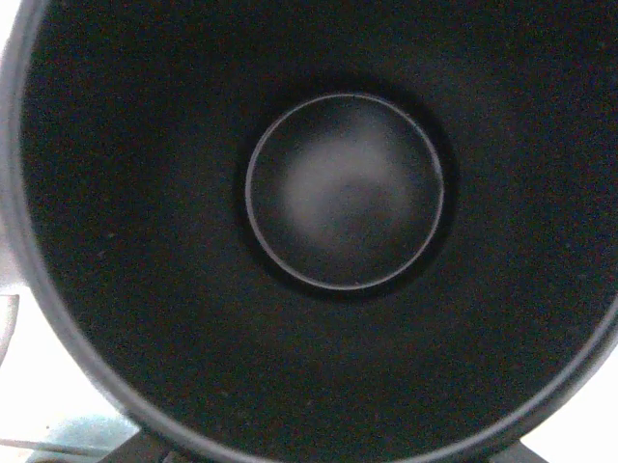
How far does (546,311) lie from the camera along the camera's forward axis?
60 mm

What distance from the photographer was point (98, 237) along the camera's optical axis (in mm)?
63

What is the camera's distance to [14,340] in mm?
162

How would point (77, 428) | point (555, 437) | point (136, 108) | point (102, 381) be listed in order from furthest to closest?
point (77, 428) → point (555, 437) → point (136, 108) → point (102, 381)

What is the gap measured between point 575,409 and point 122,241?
156mm

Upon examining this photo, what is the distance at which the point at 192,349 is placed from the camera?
0.217ft

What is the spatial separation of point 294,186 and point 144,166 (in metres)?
0.065

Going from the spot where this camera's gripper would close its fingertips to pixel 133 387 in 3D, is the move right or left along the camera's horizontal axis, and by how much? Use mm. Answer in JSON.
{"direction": "left", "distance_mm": 26}

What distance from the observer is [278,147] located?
0.134 metres

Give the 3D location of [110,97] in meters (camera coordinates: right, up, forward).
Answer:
(-0.034, 0.023, 0.064)

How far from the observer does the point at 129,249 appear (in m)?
0.070

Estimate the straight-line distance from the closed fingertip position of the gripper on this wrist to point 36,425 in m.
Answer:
0.148

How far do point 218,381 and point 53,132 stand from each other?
46 millimetres

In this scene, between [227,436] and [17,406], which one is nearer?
[227,436]

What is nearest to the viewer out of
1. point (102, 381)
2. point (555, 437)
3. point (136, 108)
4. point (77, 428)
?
point (102, 381)

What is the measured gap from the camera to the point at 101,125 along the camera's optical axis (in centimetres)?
6.4

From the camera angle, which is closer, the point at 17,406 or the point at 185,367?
the point at 185,367

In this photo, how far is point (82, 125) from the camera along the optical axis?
0.196ft

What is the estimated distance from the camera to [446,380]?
65 millimetres

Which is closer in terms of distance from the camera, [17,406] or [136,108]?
[136,108]

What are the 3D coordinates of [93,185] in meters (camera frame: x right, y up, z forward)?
(-0.037, 0.008, 0.063)

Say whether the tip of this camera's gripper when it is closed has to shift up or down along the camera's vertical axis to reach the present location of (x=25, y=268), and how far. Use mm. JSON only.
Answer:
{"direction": "up", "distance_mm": 30}

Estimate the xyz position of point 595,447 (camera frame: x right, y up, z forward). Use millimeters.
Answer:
(100, -76, 133)

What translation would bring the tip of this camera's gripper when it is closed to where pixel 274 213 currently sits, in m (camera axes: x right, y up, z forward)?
(-0.015, 0.041, 0.038)

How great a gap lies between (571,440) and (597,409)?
14 mm

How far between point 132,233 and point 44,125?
2.5 cm
